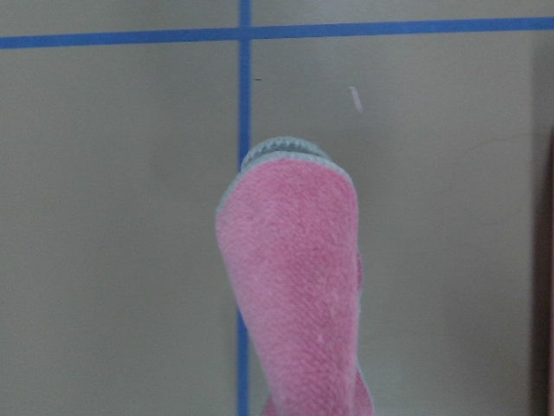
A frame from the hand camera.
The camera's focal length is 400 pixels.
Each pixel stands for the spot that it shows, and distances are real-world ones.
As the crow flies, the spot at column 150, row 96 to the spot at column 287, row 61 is 12.0 centimetres.
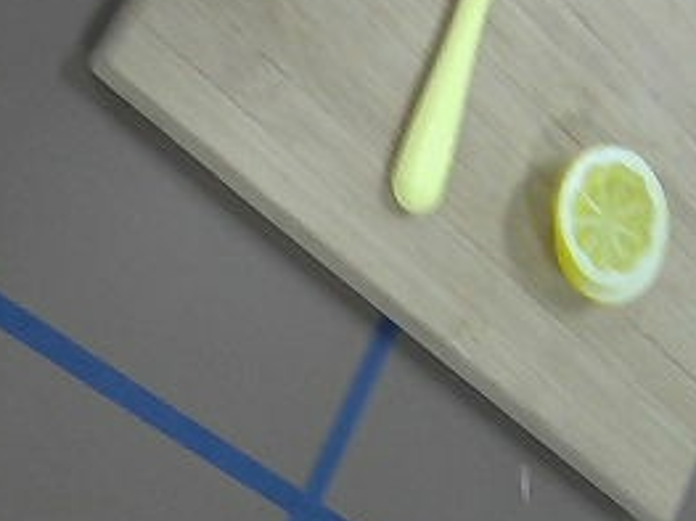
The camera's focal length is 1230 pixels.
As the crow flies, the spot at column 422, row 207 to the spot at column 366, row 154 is 3.0 centimetres.
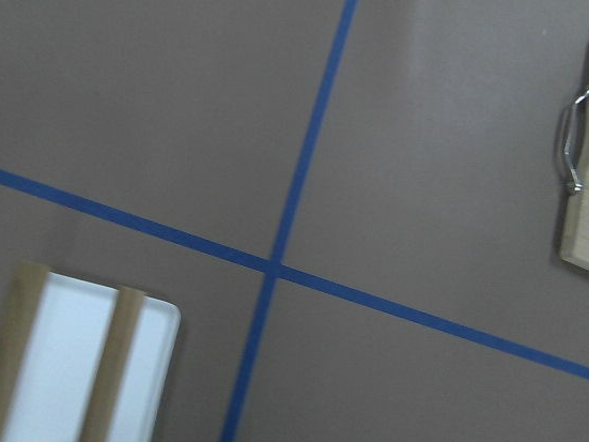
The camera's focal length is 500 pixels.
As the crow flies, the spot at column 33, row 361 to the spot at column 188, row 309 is 10.8 centimetres.
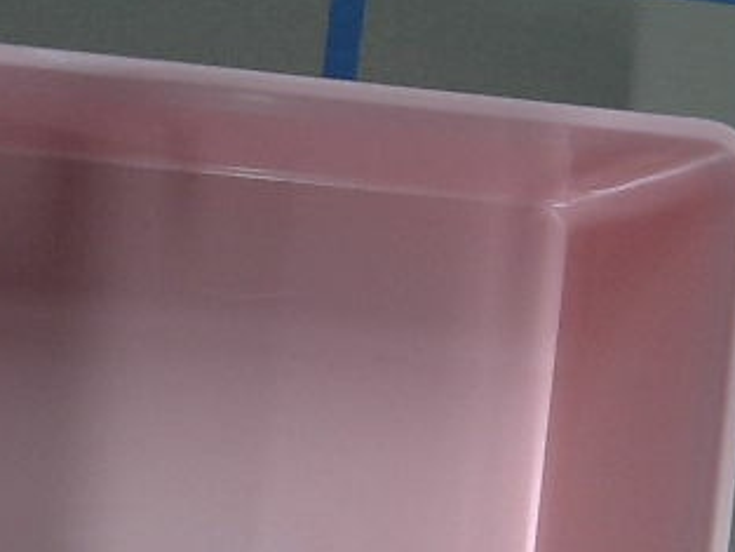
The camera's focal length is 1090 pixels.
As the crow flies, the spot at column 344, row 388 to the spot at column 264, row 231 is 5.2 centimetres.
